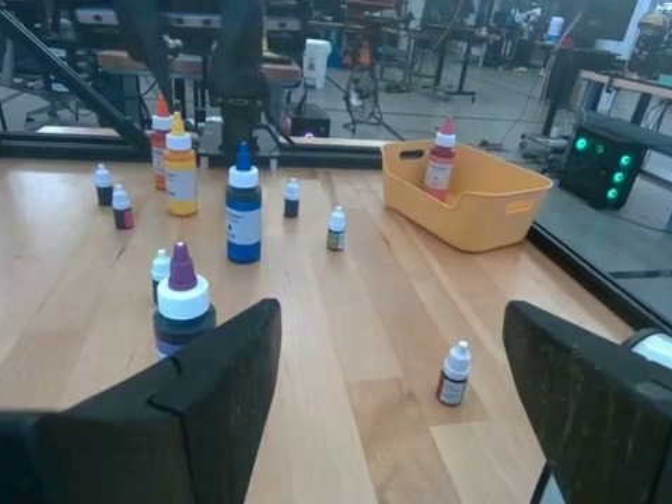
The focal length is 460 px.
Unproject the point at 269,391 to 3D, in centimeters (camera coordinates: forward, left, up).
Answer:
(9.7, 1.4, -3.0)

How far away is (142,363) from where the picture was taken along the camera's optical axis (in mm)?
322

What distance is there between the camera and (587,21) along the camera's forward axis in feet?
10.396

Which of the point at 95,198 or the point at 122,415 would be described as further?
the point at 95,198

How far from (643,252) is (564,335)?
2.889m

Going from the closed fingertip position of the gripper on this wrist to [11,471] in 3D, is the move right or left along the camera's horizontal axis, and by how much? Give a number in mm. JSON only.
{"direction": "left", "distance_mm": 38}

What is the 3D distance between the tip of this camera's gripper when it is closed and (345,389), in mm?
221

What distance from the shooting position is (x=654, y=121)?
10.094ft

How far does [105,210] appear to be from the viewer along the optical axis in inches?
21.06

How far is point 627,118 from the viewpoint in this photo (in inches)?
128.64

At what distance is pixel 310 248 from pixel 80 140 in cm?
44.4

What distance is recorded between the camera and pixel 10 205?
1.722ft

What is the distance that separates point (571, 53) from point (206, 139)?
11.501 ft

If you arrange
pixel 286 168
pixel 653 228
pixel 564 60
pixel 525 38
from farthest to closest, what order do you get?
1. pixel 525 38
2. pixel 564 60
3. pixel 653 228
4. pixel 286 168

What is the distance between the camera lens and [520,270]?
0.486m

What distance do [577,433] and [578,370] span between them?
0.037 ft

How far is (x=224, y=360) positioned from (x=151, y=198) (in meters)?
0.551

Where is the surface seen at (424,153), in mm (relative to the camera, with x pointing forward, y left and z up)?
(633, -125, 138)

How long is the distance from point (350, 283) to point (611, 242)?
262.3 cm

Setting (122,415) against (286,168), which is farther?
(286,168)

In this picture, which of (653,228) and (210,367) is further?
(653,228)

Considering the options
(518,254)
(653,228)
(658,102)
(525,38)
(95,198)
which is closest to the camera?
(518,254)

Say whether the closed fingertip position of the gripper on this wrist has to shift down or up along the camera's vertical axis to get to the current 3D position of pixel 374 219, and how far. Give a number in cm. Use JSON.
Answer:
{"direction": "up", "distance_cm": 6.0}

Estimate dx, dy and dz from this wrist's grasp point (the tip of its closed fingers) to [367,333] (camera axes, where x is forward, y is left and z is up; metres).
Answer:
(0.262, -0.012, -0.049)

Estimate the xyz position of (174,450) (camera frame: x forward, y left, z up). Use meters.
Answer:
(0.057, 0.020, -0.025)

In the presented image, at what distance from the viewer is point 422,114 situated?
12.151 feet

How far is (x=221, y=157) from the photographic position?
0.689m
